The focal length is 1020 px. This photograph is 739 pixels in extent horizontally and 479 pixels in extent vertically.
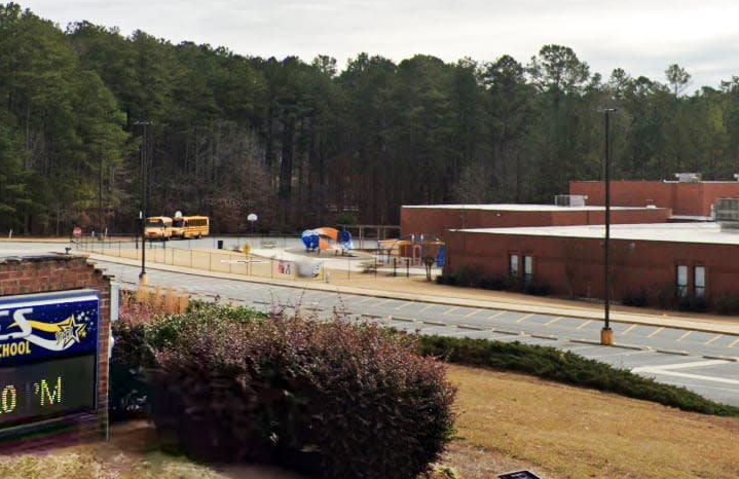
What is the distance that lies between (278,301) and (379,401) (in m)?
34.5

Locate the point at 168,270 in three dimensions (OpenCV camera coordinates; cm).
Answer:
(-1320, 206, 6609)

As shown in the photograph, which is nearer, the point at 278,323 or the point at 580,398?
the point at 278,323

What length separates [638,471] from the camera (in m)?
15.4

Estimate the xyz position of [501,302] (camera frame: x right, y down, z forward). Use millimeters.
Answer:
(6958, 3337, 55103)

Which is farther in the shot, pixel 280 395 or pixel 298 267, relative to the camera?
pixel 298 267

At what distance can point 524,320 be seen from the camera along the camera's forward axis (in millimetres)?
47567

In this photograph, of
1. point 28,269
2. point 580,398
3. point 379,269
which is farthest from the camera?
point 379,269

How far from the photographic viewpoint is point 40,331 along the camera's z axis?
1274 cm

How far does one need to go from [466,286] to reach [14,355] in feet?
176

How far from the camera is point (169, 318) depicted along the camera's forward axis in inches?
644

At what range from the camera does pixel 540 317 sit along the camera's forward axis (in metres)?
49.2

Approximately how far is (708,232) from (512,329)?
2622 centimetres

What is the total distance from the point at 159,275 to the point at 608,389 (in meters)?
41.2

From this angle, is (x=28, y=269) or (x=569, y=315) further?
(x=569, y=315)

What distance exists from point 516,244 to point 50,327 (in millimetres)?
52227

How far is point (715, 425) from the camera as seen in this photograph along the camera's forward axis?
71.4 feet

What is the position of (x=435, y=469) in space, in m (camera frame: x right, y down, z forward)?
(0.87, 3.07, 13.92)

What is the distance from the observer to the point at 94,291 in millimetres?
13792

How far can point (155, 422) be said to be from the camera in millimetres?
14014

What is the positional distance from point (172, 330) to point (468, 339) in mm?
14974

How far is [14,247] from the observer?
78.3m

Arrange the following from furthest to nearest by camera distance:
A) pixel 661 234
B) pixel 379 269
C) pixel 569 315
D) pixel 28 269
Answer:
1. pixel 379 269
2. pixel 661 234
3. pixel 569 315
4. pixel 28 269
